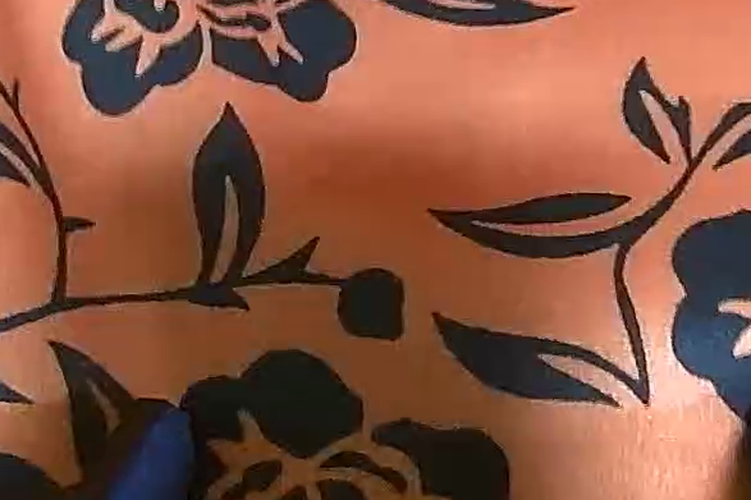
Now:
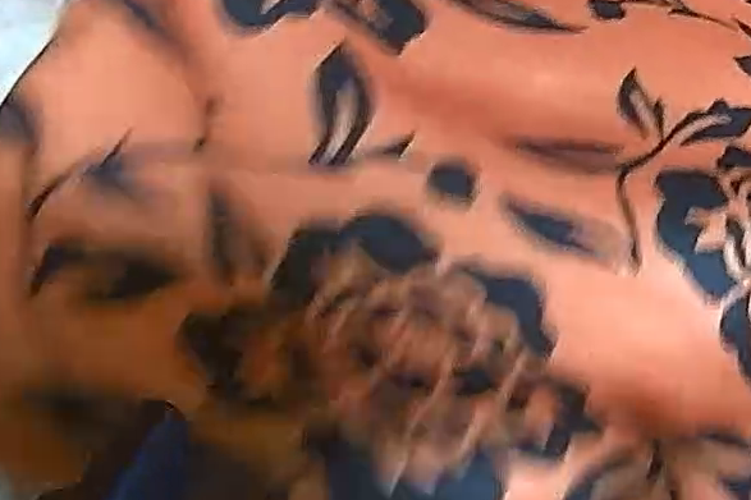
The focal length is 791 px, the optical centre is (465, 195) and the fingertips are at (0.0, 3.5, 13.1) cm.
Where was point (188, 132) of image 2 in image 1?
[43, 275]
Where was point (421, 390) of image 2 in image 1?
out of view
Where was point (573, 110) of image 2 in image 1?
[559, 140]
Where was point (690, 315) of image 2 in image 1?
[719, 461]
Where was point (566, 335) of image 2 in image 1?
out of view
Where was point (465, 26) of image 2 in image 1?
[407, 37]
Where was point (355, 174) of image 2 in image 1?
[248, 305]
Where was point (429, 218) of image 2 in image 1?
[345, 359]
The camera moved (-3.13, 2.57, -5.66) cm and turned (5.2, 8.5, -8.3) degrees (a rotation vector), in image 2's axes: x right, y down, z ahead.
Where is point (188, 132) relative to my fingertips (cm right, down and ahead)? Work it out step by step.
In image 1: (43, 275)
Lens distortion: too large to triangulate
Depth by eye ≈ 16.1 cm
Right of the camera ≈ -5.9 cm
Down from the camera ≈ -1.4 cm
From the fingertips = (right, down, depth) − fingertips = (-5.9, -1.4, 16.1) − (0.0, 3.5, 13.1) = (-5.9, -4.9, 3.0) cm
Between the fingers? no
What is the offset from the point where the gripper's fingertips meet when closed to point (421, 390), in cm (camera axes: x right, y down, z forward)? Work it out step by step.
In image 1: out of view, so can't triangulate
Depth by eye ≈ 13.8 cm
Right of the camera = (x − centre x) × depth ÷ focal length = (421 − 465) × 13.8 ÷ 791 = -0.8 cm
Down from the camera = (y − centre y) × depth ÷ focal length = (390 − 195) × 13.8 ÷ 791 = 3.4 cm
From the fingertips = (right, down, depth) − fingertips = (-0.8, 3.4, 13.8) − (0.0, 3.5, 13.1) = (-0.8, -0.1, 0.7) cm
Between the fingers? maybe
